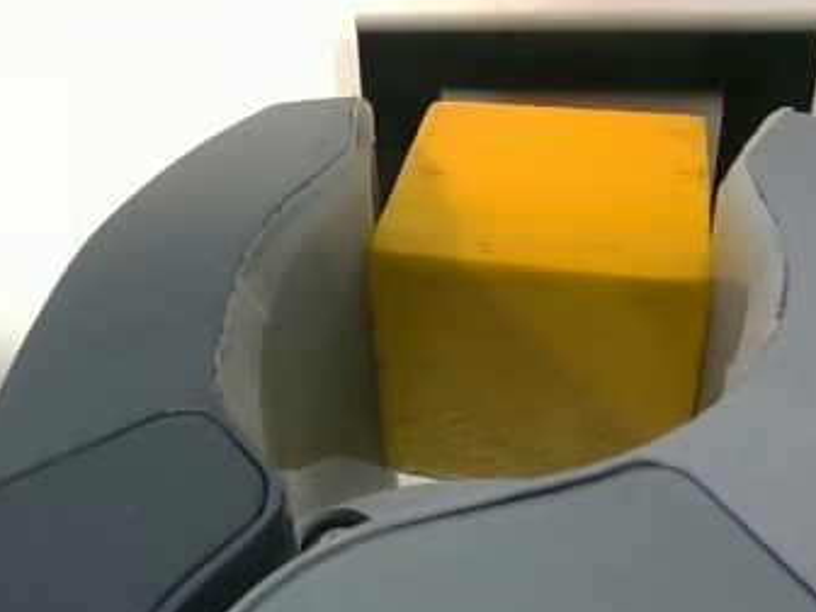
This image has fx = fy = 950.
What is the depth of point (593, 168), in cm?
12.0
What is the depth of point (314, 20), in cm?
21.1
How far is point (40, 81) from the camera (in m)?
0.230
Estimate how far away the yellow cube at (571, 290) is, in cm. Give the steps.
True size ≈ 3.8 cm
Edges: (372, 290), (707, 290)
Size in pixels = 707 - 372 = 335 px
Distance from the camera = focal length × true size / size in pixels = 950 × 3.8 / 335 = 10.8 cm
